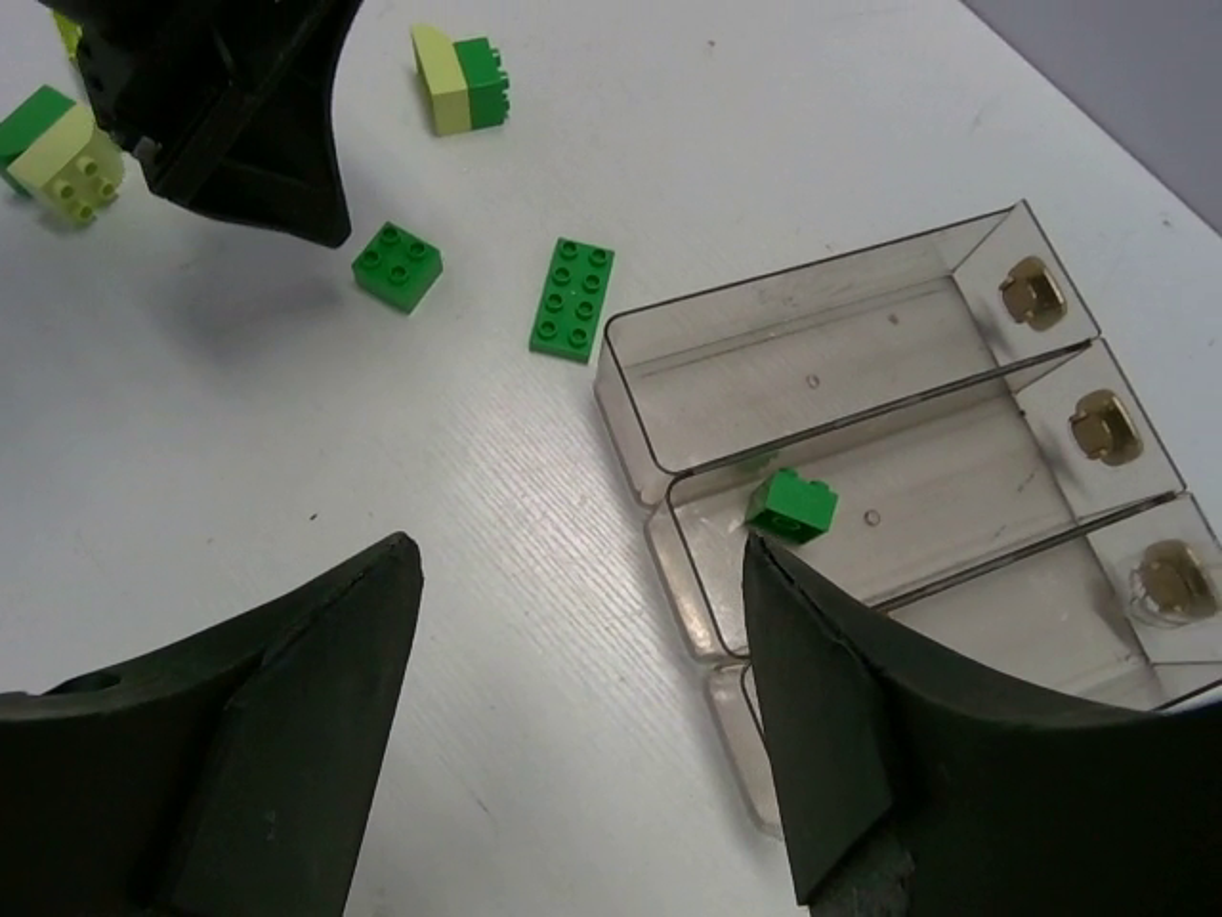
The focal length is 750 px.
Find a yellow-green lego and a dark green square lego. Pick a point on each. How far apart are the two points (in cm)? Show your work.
Yellow-green lego: pixel (69, 167), depth ≈ 35.5 cm
Dark green square lego: pixel (396, 268), depth ≈ 36.8 cm
Difference in the image plane ≈ 16.1 cm
Depth difference = 36.8 - 35.5 = 1.3 cm
Total distance = sqrt(difference in the image plane^2 + depth difference^2) = sqrt(16.1^2 + 1.3^2) = 16.2 cm
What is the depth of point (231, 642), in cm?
8.9
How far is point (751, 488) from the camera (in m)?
0.377
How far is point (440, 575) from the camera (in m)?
0.348
